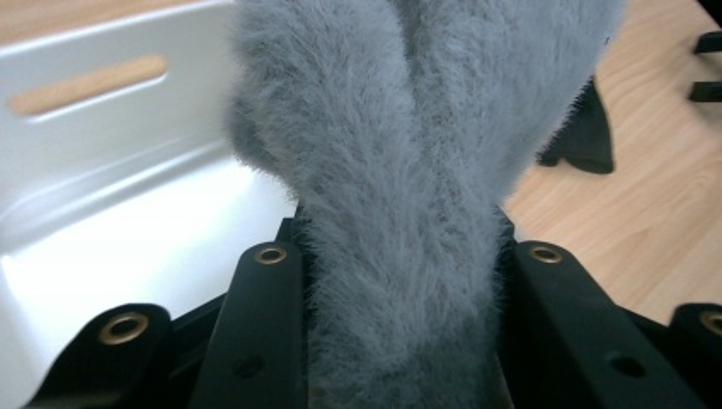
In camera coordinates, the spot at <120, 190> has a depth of twenty-two centimetres.
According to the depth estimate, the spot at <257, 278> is seven centimetres from the camera.
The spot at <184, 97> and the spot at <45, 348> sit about fifteen centimetres from each other.
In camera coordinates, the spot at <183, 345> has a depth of seven centimetres.
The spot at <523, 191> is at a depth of thirty-one centimetres.
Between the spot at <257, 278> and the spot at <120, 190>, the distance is twenty centimetres.
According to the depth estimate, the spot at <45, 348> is nineteen centimetres from the camera.
